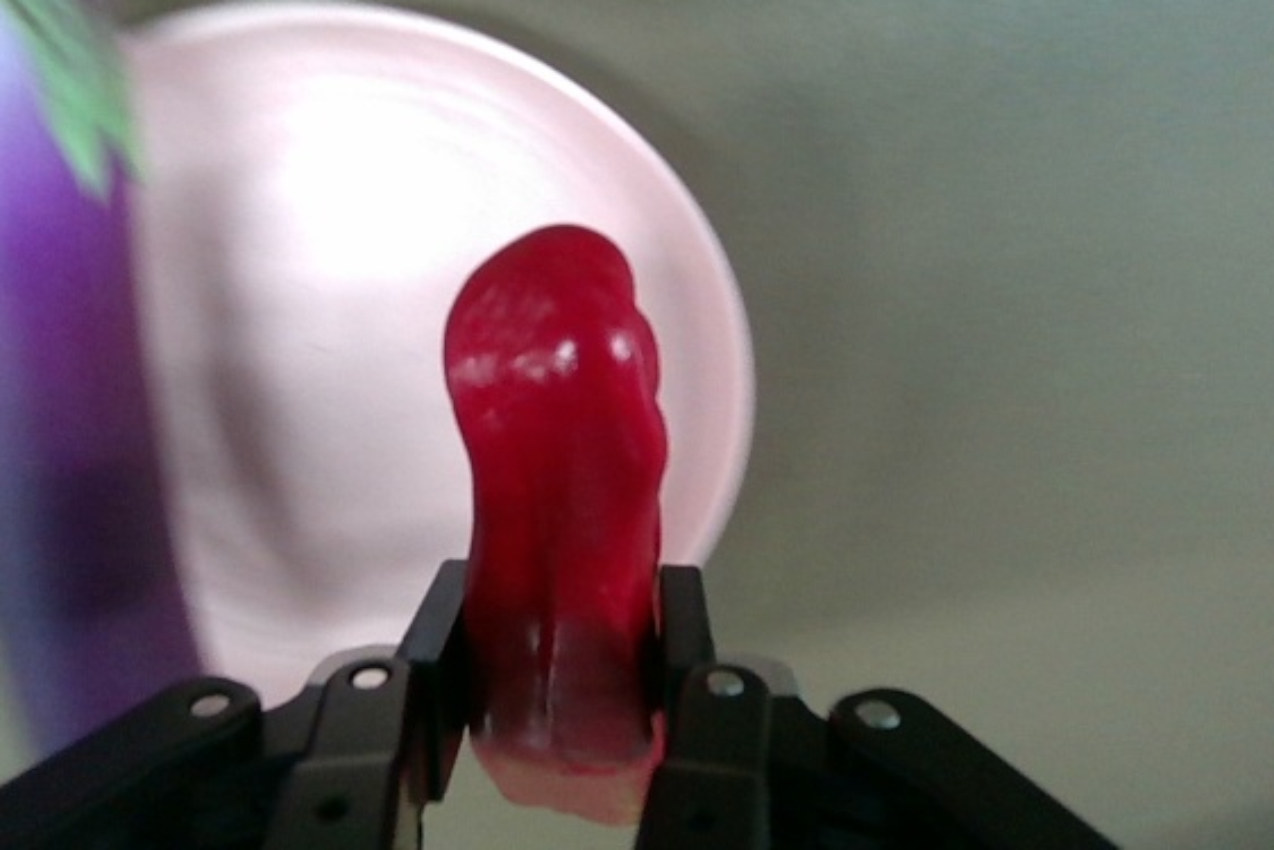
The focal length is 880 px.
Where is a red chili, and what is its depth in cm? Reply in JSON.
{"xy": [558, 488], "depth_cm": 11.9}
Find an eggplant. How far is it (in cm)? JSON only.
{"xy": [19, 329], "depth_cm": 15.7}
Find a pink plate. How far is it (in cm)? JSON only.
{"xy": [345, 329], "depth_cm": 22.7}
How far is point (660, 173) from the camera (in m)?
0.208
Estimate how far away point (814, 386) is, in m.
0.263
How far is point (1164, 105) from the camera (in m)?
0.250
